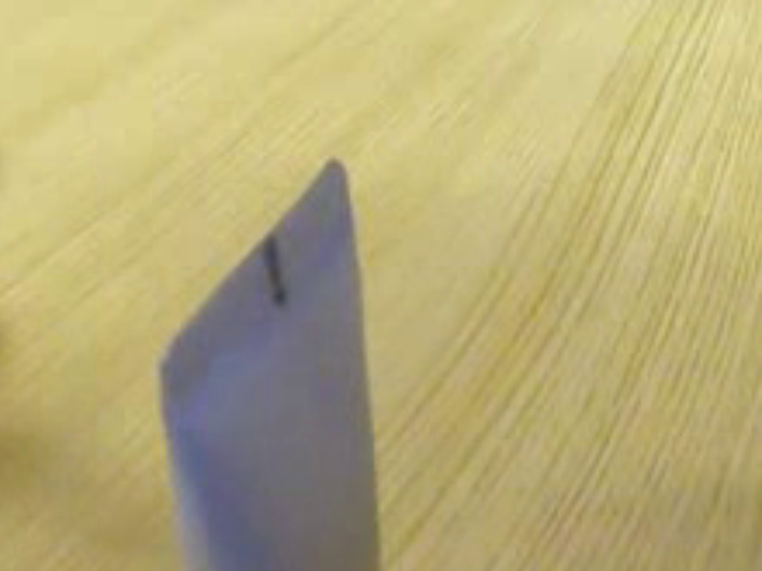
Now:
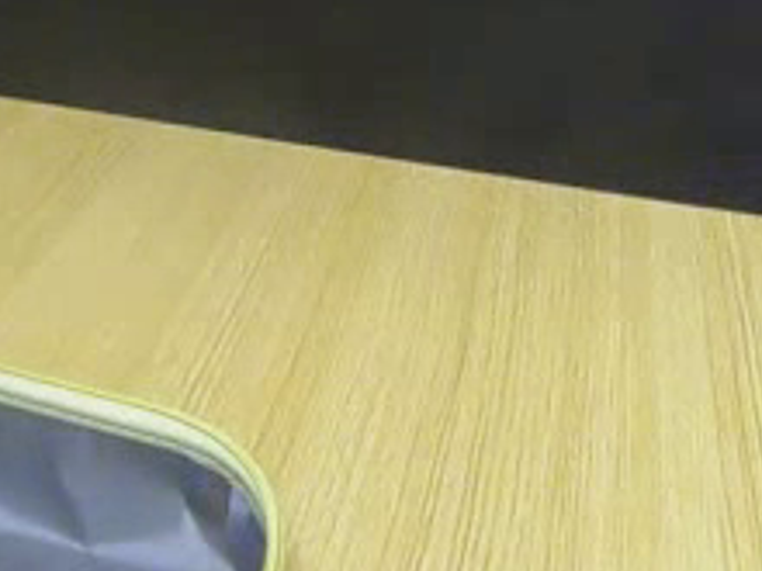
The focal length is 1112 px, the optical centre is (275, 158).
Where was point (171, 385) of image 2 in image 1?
out of view
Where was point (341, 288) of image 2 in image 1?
[222, 7]
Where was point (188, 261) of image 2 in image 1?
out of view
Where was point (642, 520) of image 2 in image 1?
[424, 190]
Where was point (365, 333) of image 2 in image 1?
[219, 38]
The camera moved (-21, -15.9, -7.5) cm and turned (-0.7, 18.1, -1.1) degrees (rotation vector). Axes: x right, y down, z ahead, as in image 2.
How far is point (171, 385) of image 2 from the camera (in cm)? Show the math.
Same point in image 1: out of view, so can't triangulate
Depth ~ 47.9 cm
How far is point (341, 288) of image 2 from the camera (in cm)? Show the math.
Same point in image 1: (222, 7)
Lens distortion: too large to triangulate
Depth ~ 54.5 cm
